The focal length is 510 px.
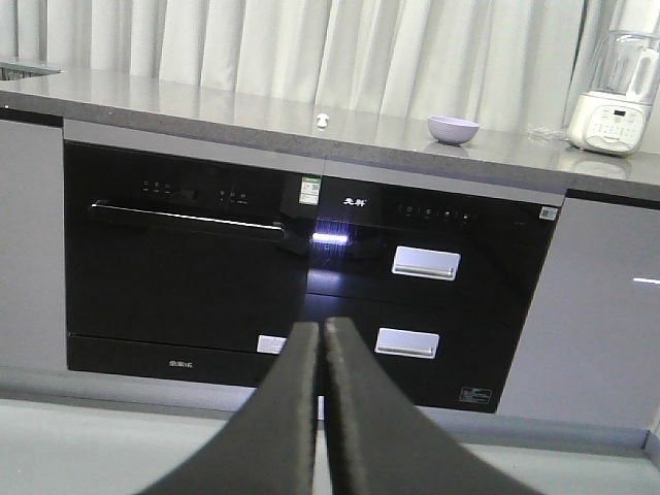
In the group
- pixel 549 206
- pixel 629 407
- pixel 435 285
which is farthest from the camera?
pixel 629 407

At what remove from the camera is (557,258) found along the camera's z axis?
4.100 ft

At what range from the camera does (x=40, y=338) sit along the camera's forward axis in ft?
4.322

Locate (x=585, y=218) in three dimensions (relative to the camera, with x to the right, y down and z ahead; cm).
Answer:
(62.3, -2.0, 121.0)

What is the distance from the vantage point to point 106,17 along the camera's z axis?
1.677 m

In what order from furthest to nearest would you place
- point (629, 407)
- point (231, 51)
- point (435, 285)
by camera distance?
point (231, 51) > point (629, 407) > point (435, 285)

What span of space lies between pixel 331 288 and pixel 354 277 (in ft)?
0.203

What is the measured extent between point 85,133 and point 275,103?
617 mm

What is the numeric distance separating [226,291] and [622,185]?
0.962 m

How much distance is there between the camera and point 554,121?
1757mm

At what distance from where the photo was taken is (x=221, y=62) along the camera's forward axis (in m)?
1.702

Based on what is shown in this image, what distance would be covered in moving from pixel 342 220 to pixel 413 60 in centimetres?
77.1

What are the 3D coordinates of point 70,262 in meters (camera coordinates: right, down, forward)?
(-0.592, 0.086, 1.239)

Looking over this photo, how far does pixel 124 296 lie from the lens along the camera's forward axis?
4.192 feet

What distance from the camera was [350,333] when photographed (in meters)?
0.109

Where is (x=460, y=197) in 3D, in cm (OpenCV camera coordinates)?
(32.6, -6.7, 118.3)

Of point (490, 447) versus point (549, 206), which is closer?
point (549, 206)

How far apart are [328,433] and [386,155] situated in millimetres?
1091

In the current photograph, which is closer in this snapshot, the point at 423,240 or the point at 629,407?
the point at 423,240

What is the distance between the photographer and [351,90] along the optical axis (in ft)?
5.758

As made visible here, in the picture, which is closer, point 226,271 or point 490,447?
point 226,271

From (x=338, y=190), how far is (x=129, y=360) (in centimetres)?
70.6

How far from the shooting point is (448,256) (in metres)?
1.245
